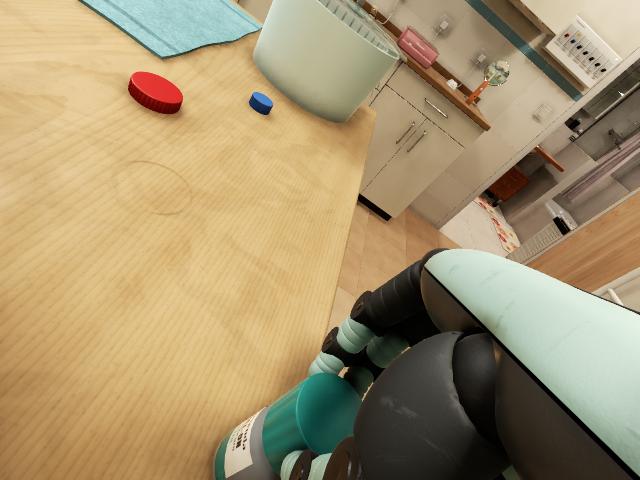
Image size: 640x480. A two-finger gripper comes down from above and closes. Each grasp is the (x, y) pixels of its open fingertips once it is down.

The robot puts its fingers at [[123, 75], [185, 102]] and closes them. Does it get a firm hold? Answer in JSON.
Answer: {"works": true}

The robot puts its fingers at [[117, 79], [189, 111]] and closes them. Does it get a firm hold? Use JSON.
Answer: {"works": true}

